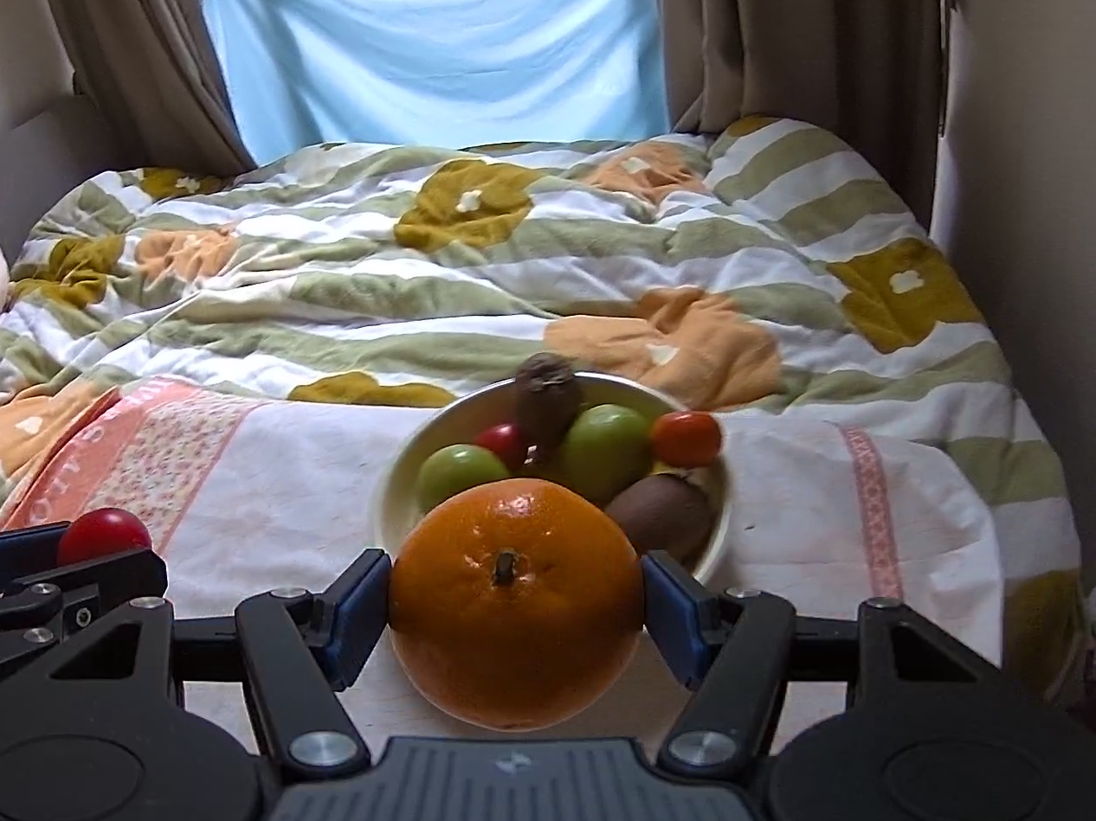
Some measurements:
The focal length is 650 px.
What distance separates the blue sheet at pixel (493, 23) from the camera? -> 132.1 centimetres.
What distance separates the bowl from the camera? -> 41.2 centimetres.
What distance separates the small red fruit at pixel (681, 437) from the camera? -> 33.1 centimetres.
What distance separates the bright orange at pixel (512, 586) from the camera? -> 11.6 centimetres.
Is the breadth of the small red fruit at pixel (681, 437) smaller than 4.9 centimetres? -> Yep.
Distance between the blue sheet at pixel (493, 23) and the bright orange at pixel (512, 586) please -> 152.5 centimetres.
